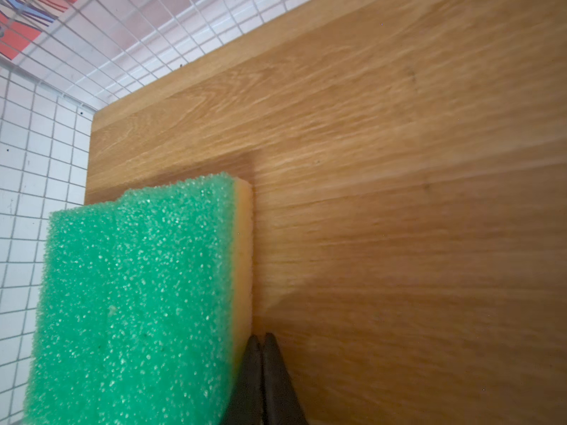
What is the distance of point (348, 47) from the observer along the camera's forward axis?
0.338ft

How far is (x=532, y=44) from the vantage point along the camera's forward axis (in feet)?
0.267

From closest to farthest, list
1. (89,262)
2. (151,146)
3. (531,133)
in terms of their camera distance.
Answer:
(531,133) < (89,262) < (151,146)

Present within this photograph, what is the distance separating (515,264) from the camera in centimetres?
7.5

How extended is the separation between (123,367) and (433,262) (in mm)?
126

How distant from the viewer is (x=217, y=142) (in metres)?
0.121

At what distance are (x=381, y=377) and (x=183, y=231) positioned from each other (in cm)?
8.7

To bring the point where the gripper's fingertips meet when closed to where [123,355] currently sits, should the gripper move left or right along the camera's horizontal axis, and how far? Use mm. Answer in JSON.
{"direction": "left", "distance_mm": 60}

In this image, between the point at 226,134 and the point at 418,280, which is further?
the point at 226,134

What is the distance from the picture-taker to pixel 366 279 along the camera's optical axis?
87mm

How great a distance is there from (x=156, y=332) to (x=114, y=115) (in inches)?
5.83

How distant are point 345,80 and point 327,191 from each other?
0.144 feet

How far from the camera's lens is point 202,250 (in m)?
0.093

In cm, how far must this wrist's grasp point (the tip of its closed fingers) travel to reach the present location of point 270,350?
1.4

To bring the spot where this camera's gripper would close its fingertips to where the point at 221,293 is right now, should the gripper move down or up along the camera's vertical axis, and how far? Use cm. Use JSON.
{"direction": "up", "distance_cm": 2.2}

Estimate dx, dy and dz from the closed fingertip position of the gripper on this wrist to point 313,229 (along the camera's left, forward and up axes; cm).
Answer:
(-2.1, 0.2, 4.4)

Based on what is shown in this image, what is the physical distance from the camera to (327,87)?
4.08 inches

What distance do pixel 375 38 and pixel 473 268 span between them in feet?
0.283

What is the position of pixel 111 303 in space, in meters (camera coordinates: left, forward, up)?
(0.081, 0.104, -0.040)

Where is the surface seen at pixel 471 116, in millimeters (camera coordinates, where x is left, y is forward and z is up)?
(-60, 84, 29)

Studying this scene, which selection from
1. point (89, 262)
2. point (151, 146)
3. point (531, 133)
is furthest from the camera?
point (151, 146)

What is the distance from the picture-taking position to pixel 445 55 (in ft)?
0.294

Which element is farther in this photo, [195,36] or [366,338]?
[195,36]

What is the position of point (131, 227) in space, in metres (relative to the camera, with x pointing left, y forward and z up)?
(0.073, 0.106, -0.007)

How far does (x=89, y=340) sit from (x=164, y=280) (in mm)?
55

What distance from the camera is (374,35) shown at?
0.327 feet

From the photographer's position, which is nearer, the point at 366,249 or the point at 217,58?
the point at 366,249
